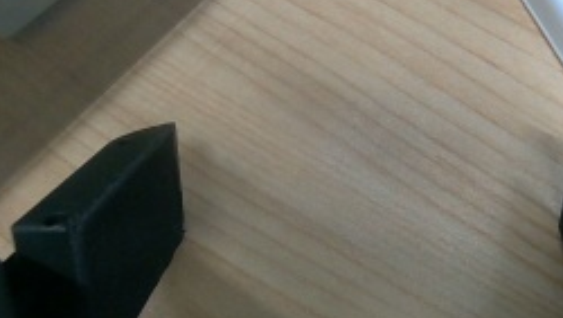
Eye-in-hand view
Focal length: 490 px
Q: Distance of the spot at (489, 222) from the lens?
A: 3.9 inches
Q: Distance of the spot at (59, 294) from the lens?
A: 2.6 inches
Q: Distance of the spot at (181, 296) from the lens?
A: 3.9 inches
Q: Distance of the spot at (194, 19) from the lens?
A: 5.0 inches
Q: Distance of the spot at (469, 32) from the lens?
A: 4.7 inches
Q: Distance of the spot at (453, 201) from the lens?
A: 4.0 inches
